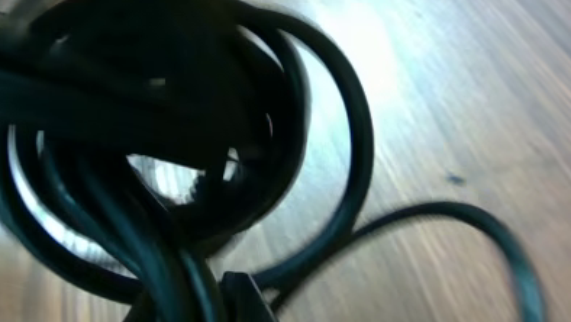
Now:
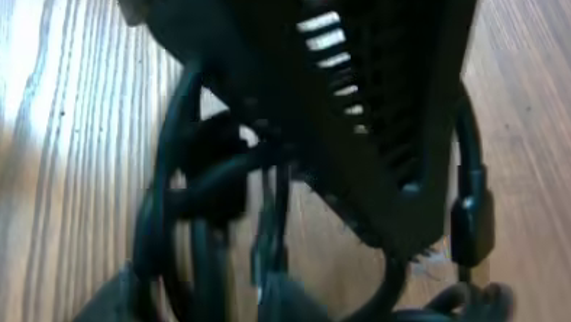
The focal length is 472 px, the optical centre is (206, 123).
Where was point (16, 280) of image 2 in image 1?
out of view
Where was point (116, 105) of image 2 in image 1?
hidden
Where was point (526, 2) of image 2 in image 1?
[519, 16]
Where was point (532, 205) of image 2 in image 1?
out of view
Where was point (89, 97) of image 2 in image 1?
hidden
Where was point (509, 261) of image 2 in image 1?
out of view
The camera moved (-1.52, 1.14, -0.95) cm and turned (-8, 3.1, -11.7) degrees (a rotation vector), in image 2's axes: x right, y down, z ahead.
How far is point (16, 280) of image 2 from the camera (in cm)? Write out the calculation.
Same point in image 1: out of view, so can't triangulate
Estimated depth ≈ 32.8 cm
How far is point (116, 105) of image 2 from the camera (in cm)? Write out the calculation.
Same point in image 1: hidden, so can't triangulate
Estimated depth ≈ 36.2 cm
